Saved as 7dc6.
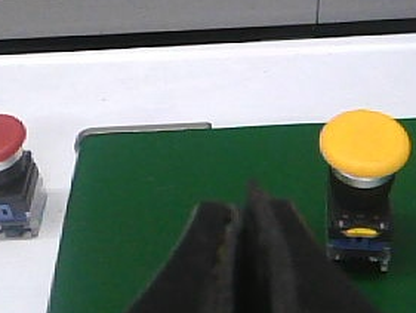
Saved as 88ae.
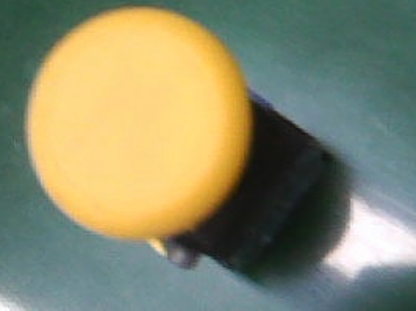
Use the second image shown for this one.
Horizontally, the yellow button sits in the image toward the left.
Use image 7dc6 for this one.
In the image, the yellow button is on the right.
